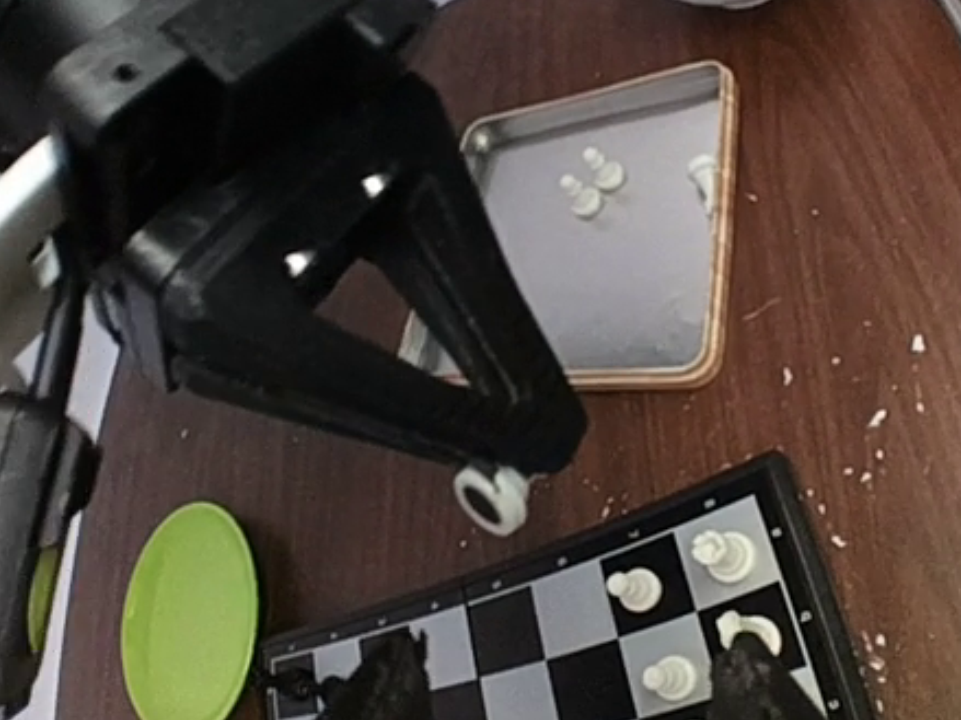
1. Please estimate how far the white chessman at (638, 587) lies ahead of the gripper tips along its pointing axis.
The white chessman at (638, 587): 12 cm.
2. Lateral offset direction of the white chessman at (638, 587) relative to the TCP: left or right?
My answer: right.
3. Identify whether the tray at (622, 287) is left or right of the gripper in the image.
Right, that's it.
4. The board at (535, 659) on the left side of the tool? Reply YES or NO.
YES
5. right shift needed to reach the white pawn at (725, 550)? Reply YES or NO.
YES
6. From the fingertips, how far forward (along the gripper axis) is the board at (535, 659)?
That'd be 11 cm.
